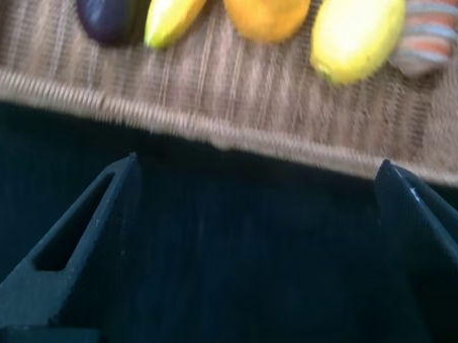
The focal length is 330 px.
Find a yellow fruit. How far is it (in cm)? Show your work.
Position in the image: (360, 24)
Opposite edges: (312, 41), (396, 41)
Size in the image = 396 - 312 = 84 px
Physical size ≈ 6.0 cm
Depth = focal length × physical size / size in the image = 330 × 6.0 / 84 = 23.6 cm
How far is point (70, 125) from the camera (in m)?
0.256
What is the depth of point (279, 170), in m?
0.280
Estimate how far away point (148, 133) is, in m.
0.265
